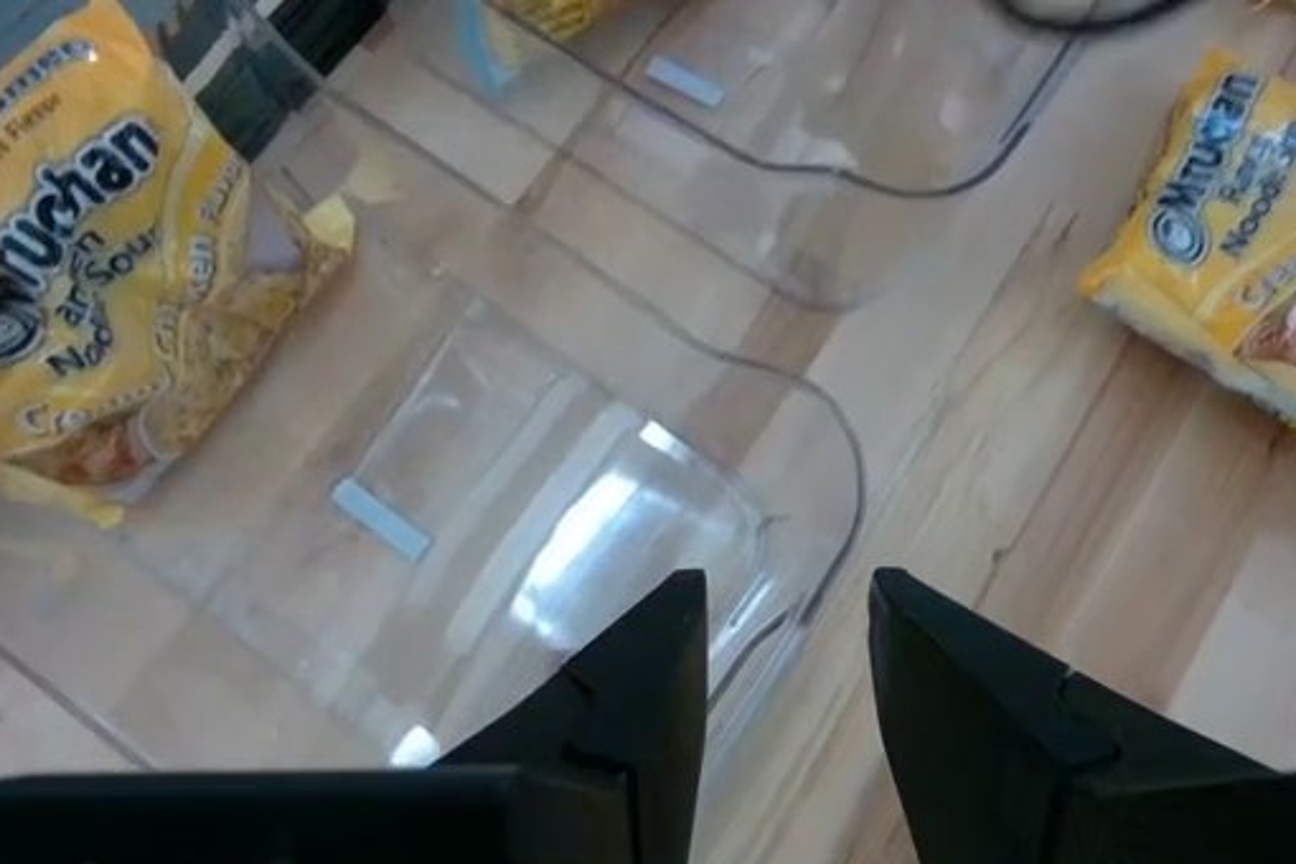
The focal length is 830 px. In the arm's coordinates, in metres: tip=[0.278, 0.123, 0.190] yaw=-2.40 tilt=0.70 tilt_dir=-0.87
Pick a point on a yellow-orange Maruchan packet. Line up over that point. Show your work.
Yellow-orange Maruchan packet: pixel (108, 270)
Spot straight below the gripper: (724, 709)
Offset right in the image ≈ -0.174 m
Offset up in the image ≈ 0.111 m
Image right, in the arm's axes = (cos(yaw), sin(yaw)) = (cos(-2.40), sin(-2.40)) = (-0.737, -0.675)
Image up, in the arm's axes = (-sin(yaw), cos(yaw)) = (0.675, -0.737)
Move = offset right · image right + offset up · image up = -0.174 · (-0.737, -0.675) + 0.111 · (0.675, -0.737) = (0.203, 0.036) m
New position = tip + move = (0.278, 0.123) + (0.203, 0.036) = (0.481, 0.159) m
Length of the move = √(0.203² + 0.036²) = 0.206 m
Lined up before the move (within 0.02 m)? 0.206 ≥ 0.02, so no
